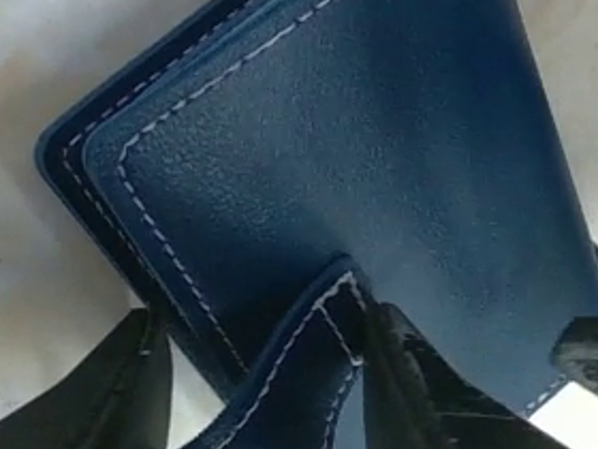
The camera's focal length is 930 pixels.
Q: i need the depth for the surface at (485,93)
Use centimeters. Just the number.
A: 15.3
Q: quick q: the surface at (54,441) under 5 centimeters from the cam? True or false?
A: False.
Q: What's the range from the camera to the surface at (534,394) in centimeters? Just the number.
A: 18.5
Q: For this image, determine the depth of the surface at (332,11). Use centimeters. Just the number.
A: 13.2
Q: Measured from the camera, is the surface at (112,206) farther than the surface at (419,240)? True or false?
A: False.
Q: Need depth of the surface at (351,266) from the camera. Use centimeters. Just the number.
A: 14.6
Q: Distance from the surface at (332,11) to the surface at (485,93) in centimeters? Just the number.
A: 3.5
